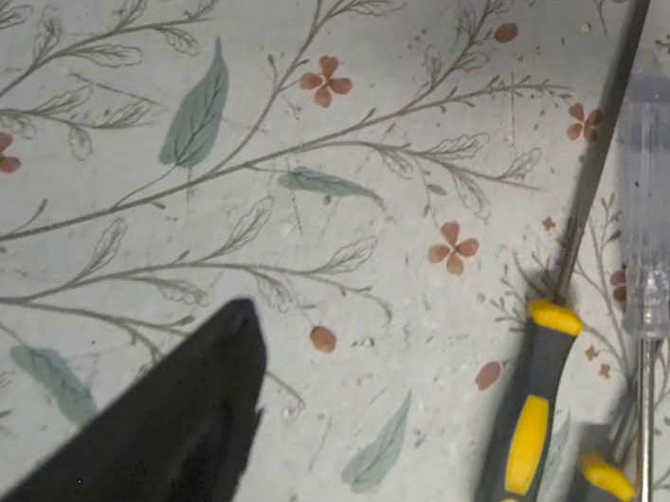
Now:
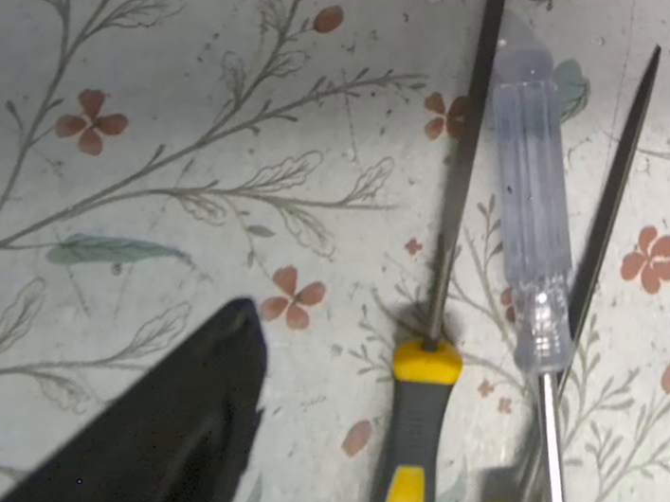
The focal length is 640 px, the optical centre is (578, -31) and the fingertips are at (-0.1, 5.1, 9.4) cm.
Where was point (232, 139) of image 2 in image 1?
[425, 113]
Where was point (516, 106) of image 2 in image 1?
[645, 122]
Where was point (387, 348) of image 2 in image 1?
[519, 303]
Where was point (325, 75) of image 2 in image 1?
[499, 75]
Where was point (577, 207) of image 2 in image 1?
out of view
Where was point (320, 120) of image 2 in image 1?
[491, 110]
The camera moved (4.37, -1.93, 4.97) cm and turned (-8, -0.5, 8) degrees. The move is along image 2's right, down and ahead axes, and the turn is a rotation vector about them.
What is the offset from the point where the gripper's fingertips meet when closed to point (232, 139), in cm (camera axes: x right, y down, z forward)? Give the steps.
Same point in image 1: (425, 113)
Lens distortion: small
Corrected for the turn = (425, 113) rotated by (8, 0.5, -8) degrees = (449, 40)
Shift in x = 449 - 232 = 217 px
Pixels from centre = 449 - 578 = -129 px
Depth = (focal length × move right - pixels from centre × move ahead) / shift = (640 × 4.37 - (-129) × 4.97) / 217 = (2796.8 - (-641.13)) / 217 = 3437.93 / 217 = 15.8 cm
Right of the camera ≈ -8.5 cm
Down from the camera ≈ 4.0 cm
From the fingertips = (right, down, depth) - fingertips = (-8.5, 4.0, 15.8) - (-0.1, 5.1, 9.4) = (-8.4, -1.1, 6.4) cm
Between the fingers? no
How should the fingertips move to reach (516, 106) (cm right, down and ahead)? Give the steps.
Same point in image 1: (645, 122)
Lens distortion: small
Corrected for the turn = (645, 122) rotated by (8, 0.5, -8) degrees = (663, 20)
Shift in x = 663 - 516 = 147 px
Pixels from centre = 663 - 578 = 85 px
Depth = (focal length × move right - pixels from centre × move ahead) / shift = (640 × 4.37 - 85 × 4.97) / 147 = (2796.8 - 422.45) / 147 = 2374.35 / 147 = 16.2 cm
Right of the camera ≈ -1.5 cm
Down from the camera ≈ 3.2 cm
From the fingertips = (right, down, depth) - fingertips = (-1.5, 3.2, 16.2) - (-0.1, 5.1, 9.4) = (-1.4, -1.9, 6.8) cm
Between the fingers? no
